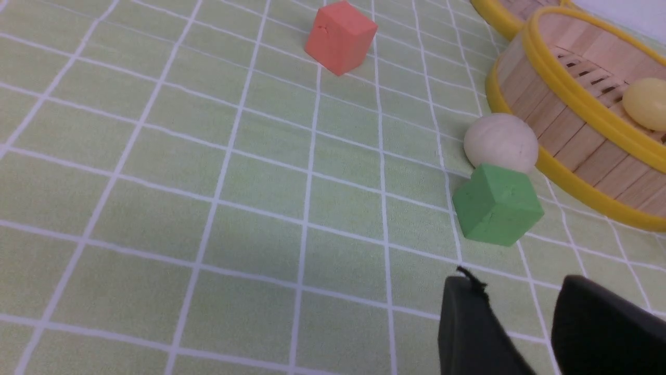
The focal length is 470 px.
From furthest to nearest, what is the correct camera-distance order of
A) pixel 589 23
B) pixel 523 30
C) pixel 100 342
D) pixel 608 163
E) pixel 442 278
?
pixel 589 23 → pixel 523 30 → pixel 608 163 → pixel 442 278 → pixel 100 342

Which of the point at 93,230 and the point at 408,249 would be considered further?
the point at 408,249

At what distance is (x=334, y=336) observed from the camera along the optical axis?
0.698ft

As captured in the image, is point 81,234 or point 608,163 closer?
point 81,234

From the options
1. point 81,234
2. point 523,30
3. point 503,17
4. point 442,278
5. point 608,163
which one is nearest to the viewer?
point 81,234

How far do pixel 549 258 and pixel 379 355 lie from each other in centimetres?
15.3

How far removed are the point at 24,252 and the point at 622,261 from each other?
1.171 feet

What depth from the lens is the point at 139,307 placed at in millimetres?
189

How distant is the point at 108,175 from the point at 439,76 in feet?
0.963

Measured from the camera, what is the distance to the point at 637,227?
1.201 ft

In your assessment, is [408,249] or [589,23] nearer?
[408,249]

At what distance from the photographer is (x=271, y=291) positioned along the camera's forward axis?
0.215 m

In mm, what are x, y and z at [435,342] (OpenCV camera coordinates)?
(49, 73, 231)

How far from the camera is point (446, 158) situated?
0.336 meters

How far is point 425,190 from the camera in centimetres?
30.4

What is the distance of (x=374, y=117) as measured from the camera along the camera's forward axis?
33.7cm

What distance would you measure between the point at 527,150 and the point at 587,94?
0.066 metres

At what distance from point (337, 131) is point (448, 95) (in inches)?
5.30

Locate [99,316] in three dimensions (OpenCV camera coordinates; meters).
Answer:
(-0.091, 0.047, 0.182)

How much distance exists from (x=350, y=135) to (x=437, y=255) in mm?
99

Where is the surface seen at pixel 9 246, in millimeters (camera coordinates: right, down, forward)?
(-129, 21, 186)

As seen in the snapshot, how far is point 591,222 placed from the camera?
1.152 ft

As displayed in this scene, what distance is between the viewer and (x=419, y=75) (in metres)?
0.402
